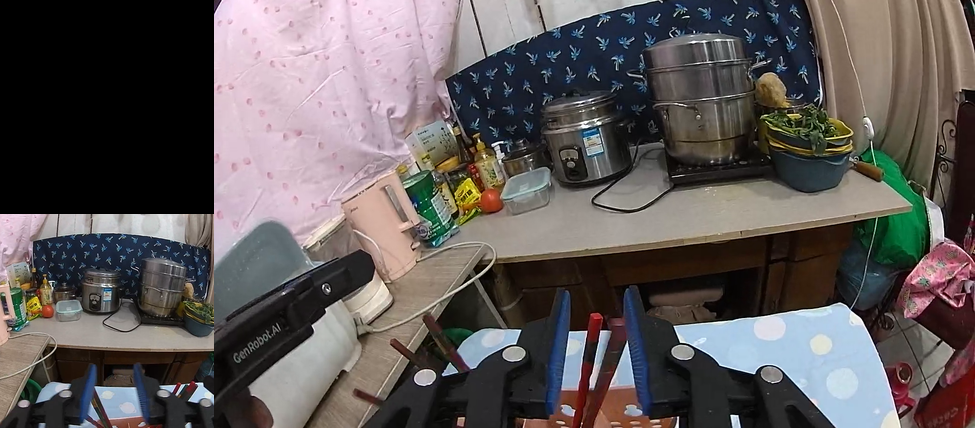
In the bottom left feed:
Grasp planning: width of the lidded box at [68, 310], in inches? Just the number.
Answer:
5.9
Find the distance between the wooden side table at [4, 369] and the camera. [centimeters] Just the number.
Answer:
37.6
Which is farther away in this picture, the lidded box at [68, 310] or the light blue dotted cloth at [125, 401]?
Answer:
lidded box
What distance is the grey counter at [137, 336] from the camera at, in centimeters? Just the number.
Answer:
69.1
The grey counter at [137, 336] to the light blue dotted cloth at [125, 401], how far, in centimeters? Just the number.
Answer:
35.0
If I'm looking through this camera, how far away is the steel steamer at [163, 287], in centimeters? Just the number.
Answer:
70.5
